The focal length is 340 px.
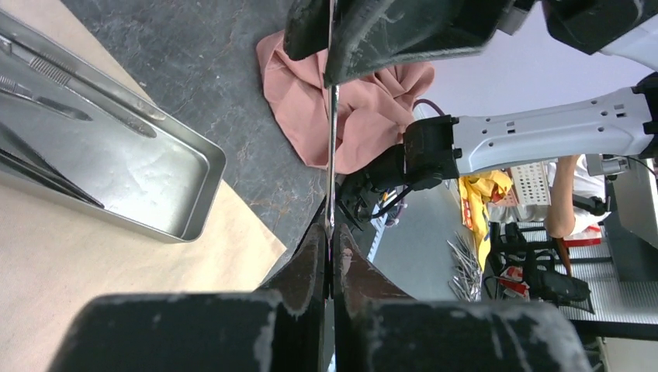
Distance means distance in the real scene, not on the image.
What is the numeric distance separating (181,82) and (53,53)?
0.095 m

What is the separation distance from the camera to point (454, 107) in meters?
0.751

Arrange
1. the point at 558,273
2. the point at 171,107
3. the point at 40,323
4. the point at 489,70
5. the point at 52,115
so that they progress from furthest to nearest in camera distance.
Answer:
the point at 558,273, the point at 489,70, the point at 171,107, the point at 52,115, the point at 40,323

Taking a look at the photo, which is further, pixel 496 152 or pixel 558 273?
pixel 558 273

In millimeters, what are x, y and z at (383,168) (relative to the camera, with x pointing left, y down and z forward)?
(-72, -27, 487)

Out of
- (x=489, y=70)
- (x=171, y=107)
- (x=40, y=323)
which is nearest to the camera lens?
(x=40, y=323)

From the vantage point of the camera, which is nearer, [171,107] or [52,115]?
[52,115]

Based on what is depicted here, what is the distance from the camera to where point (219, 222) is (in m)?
0.311

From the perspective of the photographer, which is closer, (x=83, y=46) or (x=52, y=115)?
(x=52, y=115)

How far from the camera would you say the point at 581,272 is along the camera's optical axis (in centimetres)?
259.8

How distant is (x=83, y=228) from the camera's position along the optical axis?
229 millimetres

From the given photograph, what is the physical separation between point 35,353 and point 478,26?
0.292 m

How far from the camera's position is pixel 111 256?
0.781 ft

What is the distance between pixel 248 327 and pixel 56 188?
0.849 feet

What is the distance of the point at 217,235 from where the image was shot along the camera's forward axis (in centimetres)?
30.7

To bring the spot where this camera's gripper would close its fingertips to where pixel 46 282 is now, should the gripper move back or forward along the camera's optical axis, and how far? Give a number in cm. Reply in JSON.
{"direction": "forward", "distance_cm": 5.9}

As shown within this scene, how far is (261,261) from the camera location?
34.0 centimetres

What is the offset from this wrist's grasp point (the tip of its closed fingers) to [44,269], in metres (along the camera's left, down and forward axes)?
(0.180, 0.033, 0.059)

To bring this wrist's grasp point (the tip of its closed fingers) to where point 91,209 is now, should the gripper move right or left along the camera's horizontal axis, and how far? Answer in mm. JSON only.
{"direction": "left", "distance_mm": 163}

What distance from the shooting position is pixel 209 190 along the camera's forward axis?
0.295 metres

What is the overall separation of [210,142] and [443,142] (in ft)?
0.920

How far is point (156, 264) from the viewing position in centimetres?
26.2

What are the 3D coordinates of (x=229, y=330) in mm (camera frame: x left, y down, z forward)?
(10, 14, 32)

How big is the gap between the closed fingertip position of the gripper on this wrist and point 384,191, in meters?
0.389

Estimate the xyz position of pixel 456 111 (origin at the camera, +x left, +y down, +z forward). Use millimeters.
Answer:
(-276, -172, 755)

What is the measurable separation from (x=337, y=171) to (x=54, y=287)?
313 millimetres

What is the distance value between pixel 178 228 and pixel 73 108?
0.115 meters
